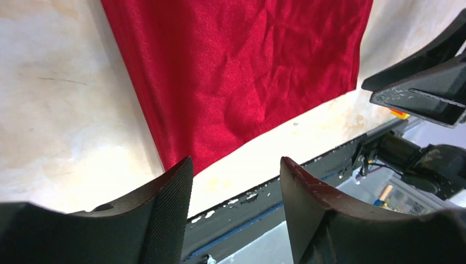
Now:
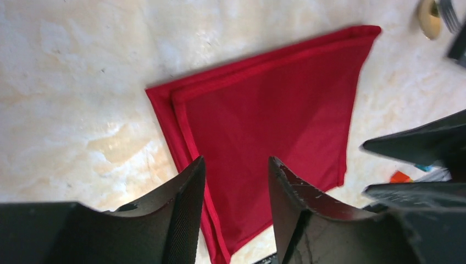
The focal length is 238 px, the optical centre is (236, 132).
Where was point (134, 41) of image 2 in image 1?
out of view
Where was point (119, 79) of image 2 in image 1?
out of view
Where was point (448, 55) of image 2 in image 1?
out of view
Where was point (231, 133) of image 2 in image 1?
out of view
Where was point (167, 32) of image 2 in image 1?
out of view
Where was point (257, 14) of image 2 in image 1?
out of view
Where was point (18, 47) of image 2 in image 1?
out of view
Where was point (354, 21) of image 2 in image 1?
out of view
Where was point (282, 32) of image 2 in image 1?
out of view
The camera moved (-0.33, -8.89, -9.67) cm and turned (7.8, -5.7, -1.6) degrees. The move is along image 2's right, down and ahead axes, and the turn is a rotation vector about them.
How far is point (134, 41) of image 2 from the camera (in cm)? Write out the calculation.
In image 1: out of view, so can't triangulate
Depth by eye ≈ 15.4 cm
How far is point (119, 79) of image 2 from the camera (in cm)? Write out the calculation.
In image 1: out of view, so can't triangulate
Depth by eye ≈ 15.9 cm
